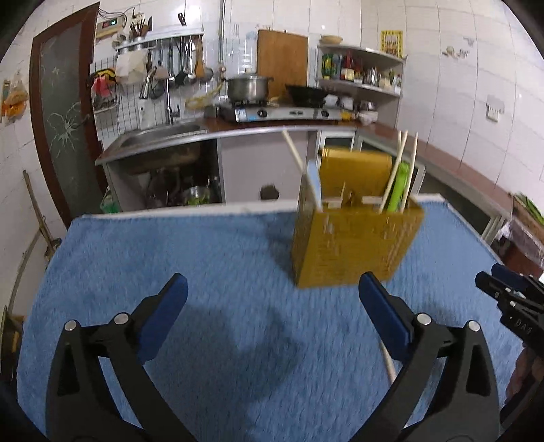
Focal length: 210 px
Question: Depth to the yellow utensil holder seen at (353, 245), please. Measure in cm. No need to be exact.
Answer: 23 centimeters.

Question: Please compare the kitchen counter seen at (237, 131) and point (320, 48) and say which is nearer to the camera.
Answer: The kitchen counter seen at (237, 131).

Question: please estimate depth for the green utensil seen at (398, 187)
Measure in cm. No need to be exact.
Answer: 25 centimeters.

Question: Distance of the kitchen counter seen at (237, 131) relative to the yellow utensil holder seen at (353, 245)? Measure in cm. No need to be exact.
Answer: 87 centimeters.

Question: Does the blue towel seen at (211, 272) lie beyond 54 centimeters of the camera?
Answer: No.

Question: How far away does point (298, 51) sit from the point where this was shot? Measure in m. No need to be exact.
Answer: 1.27 meters.

